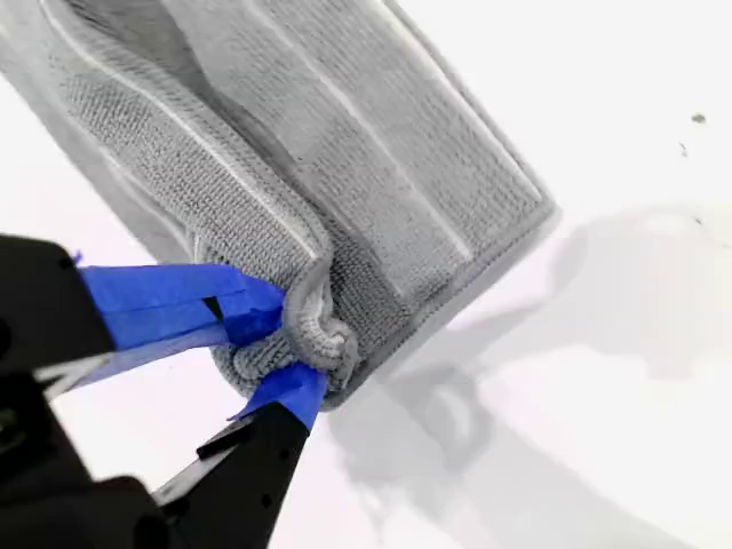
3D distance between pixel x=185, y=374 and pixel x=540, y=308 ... 16.2 cm
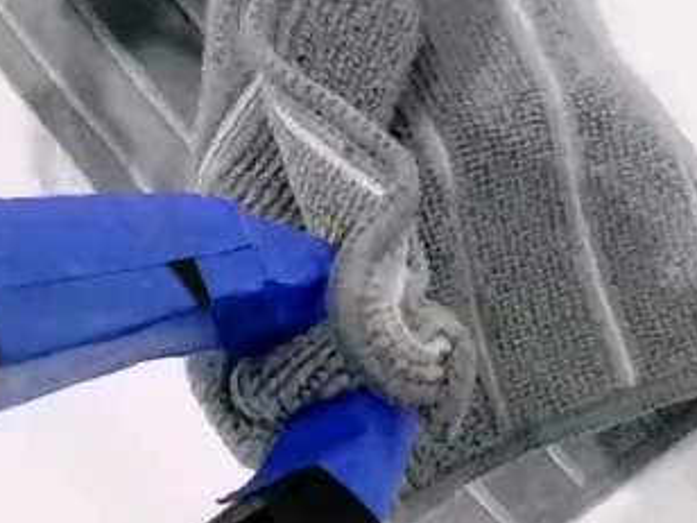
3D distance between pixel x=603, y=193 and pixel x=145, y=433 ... 19.5 cm
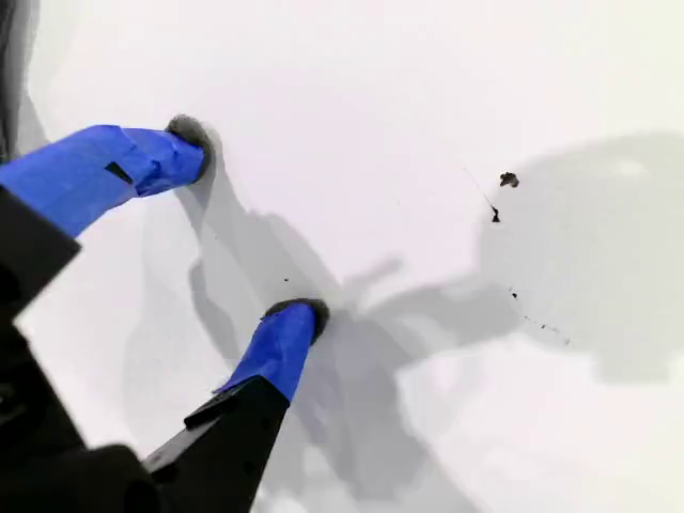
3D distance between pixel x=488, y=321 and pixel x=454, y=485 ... 5.7 cm
